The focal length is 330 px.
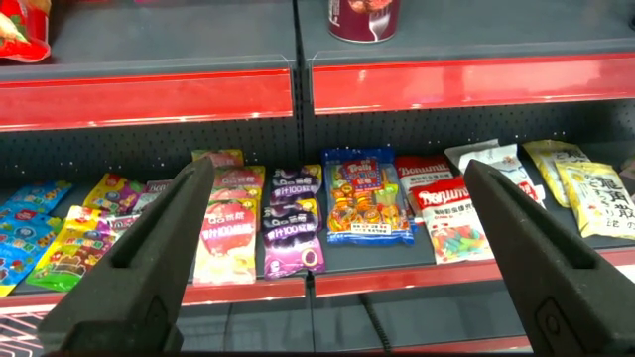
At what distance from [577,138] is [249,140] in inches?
31.47

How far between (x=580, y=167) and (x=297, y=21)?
2.410 ft

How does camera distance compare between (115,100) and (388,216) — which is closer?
(115,100)

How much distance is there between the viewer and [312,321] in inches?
36.17

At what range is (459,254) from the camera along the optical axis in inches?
23.66

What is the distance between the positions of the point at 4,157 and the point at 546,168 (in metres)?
1.19

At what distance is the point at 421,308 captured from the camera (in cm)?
94.1

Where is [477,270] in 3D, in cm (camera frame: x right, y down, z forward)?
(29.4, 15.8, 60.2)

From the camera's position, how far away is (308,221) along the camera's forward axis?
2.093 ft

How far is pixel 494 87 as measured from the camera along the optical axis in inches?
11.15

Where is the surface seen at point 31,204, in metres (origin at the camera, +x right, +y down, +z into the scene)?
(-0.610, 0.041, 0.679)

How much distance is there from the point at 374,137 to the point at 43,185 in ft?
2.47

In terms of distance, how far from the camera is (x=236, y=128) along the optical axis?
0.69 meters

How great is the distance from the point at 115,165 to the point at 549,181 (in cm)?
97.6

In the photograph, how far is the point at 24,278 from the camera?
58.4 centimetres

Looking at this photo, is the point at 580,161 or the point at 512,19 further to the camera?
the point at 580,161

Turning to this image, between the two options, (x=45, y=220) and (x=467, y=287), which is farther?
(x=467, y=287)

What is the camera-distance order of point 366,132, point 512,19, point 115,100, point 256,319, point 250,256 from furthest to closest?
1. point 256,319
2. point 366,132
3. point 250,256
4. point 512,19
5. point 115,100

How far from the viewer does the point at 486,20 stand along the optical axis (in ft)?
1.03

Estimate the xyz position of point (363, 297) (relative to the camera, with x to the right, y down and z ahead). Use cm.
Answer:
(12.9, 33.0, 94.6)

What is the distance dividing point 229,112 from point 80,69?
0.12 metres

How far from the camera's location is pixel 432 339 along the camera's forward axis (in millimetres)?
898

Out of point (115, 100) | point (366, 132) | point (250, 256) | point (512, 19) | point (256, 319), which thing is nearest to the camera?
point (115, 100)
